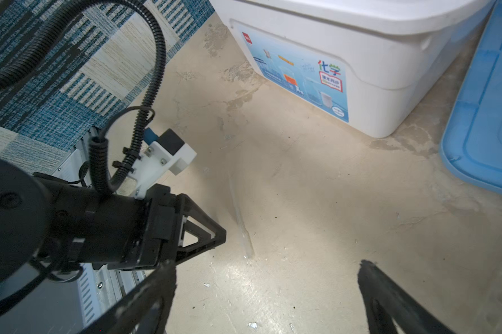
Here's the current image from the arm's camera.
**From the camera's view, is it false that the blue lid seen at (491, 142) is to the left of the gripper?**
yes

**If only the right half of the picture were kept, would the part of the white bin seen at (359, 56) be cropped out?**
no

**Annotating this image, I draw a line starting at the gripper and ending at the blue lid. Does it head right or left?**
right

